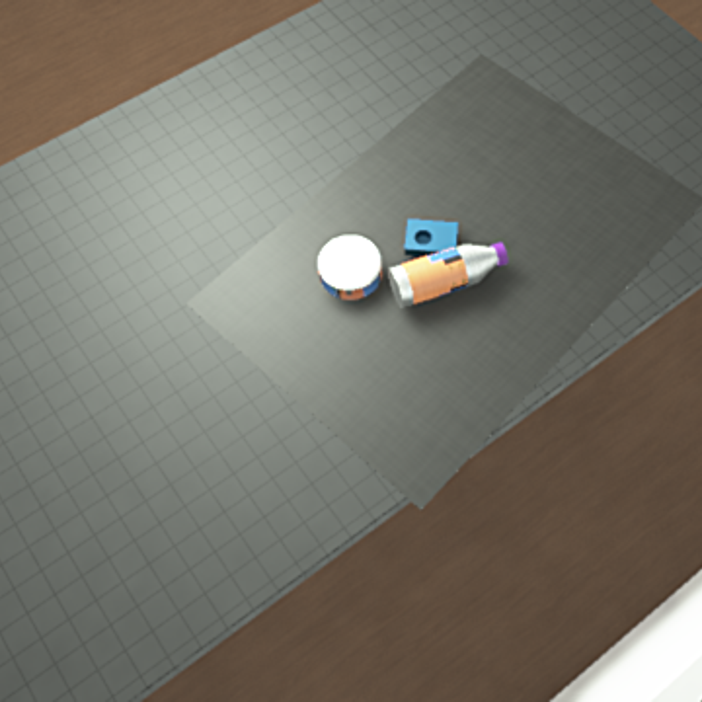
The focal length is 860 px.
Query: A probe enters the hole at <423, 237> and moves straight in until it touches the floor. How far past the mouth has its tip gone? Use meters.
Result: 0.015
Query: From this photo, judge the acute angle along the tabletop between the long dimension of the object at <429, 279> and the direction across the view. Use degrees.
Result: 19
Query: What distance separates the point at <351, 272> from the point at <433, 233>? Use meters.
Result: 0.134
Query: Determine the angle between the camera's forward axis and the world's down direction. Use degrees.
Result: 27
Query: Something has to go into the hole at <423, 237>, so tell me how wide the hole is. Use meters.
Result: 0.025
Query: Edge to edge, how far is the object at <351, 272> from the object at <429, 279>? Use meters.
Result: 0.011
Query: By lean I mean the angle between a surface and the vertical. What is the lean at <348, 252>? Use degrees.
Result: 90
